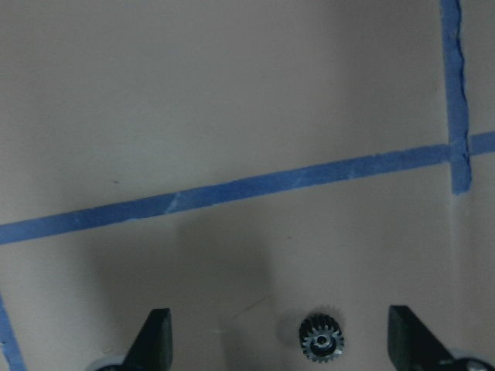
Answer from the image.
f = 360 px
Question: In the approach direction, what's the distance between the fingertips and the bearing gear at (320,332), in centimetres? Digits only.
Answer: 2.1

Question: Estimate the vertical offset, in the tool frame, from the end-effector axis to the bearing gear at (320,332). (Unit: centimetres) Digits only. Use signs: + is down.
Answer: +2.0

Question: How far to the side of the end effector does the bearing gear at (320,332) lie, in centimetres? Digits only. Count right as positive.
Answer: +2.4

